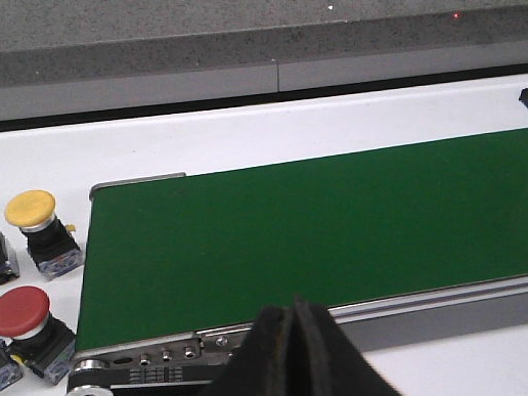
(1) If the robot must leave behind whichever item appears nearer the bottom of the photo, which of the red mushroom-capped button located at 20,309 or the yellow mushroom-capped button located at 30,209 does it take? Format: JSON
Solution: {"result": "the yellow mushroom-capped button"}
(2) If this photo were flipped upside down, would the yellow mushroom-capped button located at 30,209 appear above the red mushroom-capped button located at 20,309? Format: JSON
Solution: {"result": "no"}
